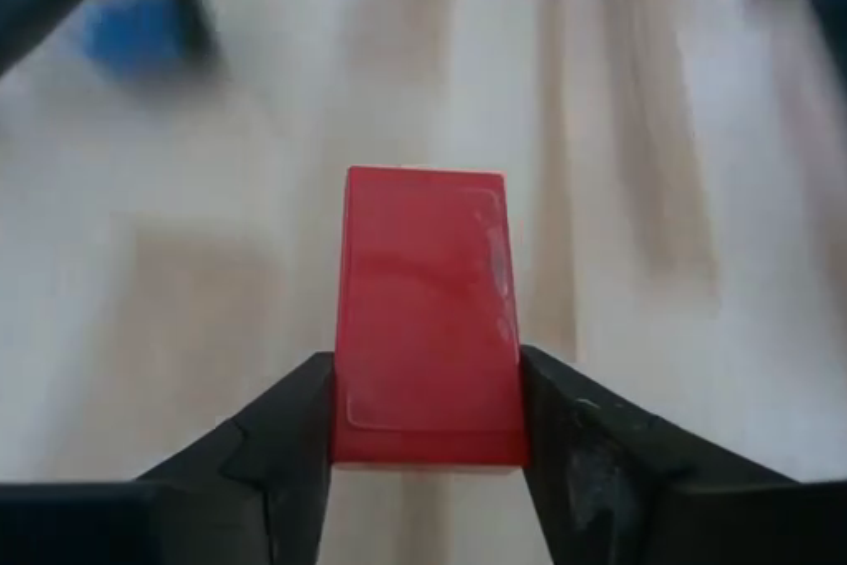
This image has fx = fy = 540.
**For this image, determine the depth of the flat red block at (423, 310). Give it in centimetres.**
The depth of the flat red block at (423, 310) is 10.0 centimetres.

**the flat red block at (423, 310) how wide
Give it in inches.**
The flat red block at (423, 310) has a width of 1.3 inches.

